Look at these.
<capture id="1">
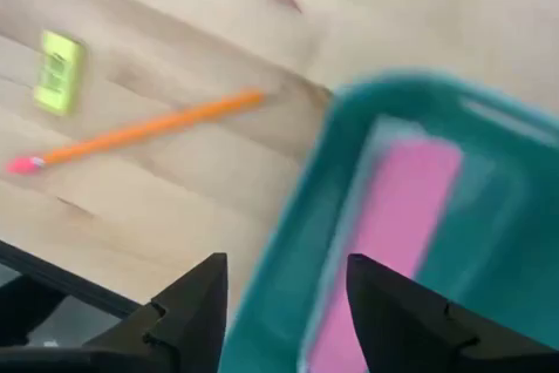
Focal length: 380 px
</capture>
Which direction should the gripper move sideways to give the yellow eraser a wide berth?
right
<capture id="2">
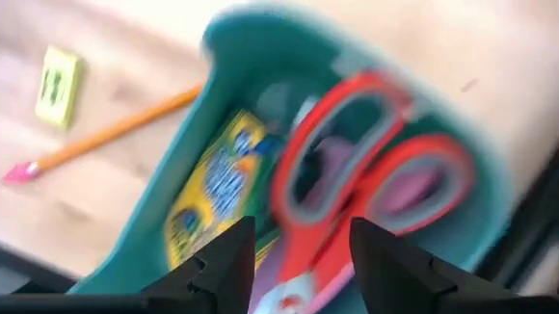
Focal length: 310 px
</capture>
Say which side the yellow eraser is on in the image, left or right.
left
